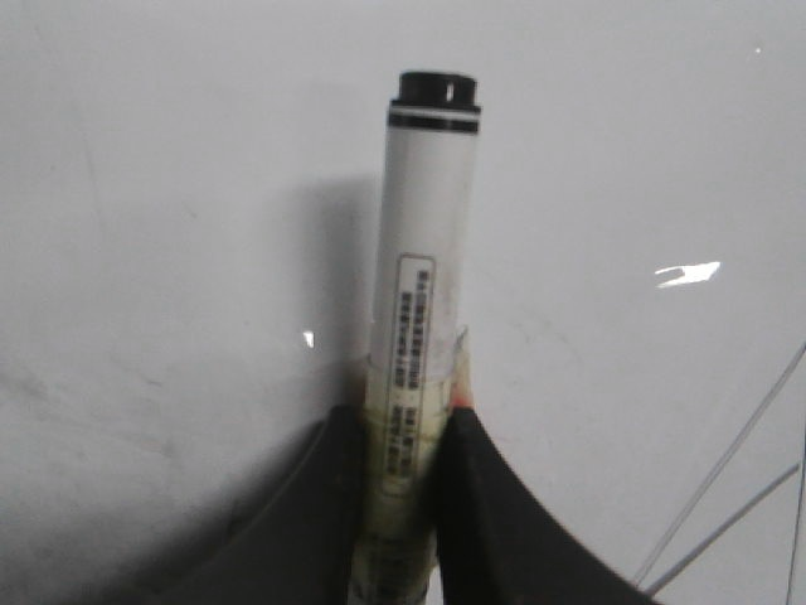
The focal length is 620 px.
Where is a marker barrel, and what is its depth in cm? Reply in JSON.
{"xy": [423, 315], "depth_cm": 10.1}
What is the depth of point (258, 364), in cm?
12.4
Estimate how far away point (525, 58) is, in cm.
13.9
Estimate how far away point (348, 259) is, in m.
0.13
